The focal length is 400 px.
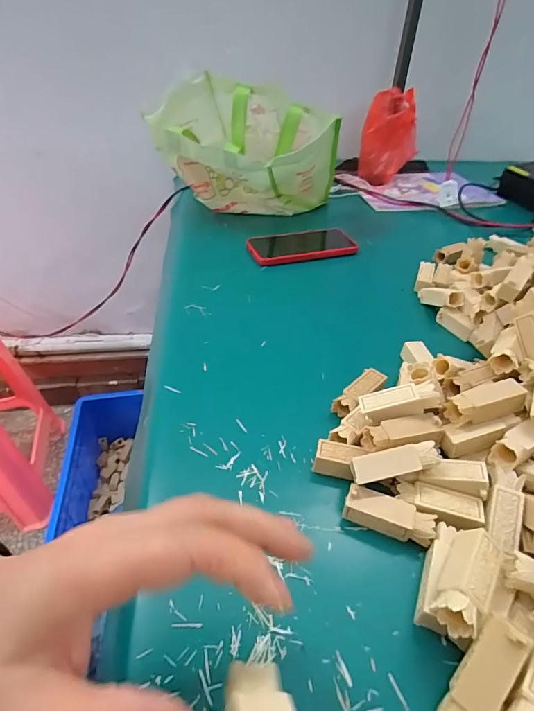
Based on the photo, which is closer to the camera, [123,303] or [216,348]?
[216,348]

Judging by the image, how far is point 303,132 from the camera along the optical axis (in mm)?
684

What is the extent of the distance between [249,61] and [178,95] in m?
0.125

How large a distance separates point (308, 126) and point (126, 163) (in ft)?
1.450

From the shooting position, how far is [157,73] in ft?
2.103

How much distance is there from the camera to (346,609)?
0.825 feet

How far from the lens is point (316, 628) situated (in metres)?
0.242

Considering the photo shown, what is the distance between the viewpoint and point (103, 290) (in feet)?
3.891

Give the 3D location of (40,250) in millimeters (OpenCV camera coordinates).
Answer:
(-632, -293, 1119)

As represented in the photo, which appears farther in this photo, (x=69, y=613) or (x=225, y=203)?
(x=225, y=203)

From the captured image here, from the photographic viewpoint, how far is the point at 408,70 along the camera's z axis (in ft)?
2.881

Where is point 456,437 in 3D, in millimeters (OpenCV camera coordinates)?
(147, 64, 311)

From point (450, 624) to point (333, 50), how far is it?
0.852m

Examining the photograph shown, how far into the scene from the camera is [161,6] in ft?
1.400

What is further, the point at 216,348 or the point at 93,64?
the point at 93,64

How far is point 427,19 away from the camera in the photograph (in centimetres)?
81.8

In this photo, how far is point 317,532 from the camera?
0.287 m

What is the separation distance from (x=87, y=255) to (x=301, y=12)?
828 mm

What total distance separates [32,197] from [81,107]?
1.154 feet

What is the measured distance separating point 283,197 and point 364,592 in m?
0.669

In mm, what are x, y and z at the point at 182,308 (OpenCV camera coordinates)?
(-104, -59, 494)

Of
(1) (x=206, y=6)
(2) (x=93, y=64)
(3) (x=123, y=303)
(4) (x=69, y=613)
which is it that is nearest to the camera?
(4) (x=69, y=613)

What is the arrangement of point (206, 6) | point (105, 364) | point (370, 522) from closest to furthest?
point (370, 522) < point (206, 6) < point (105, 364)
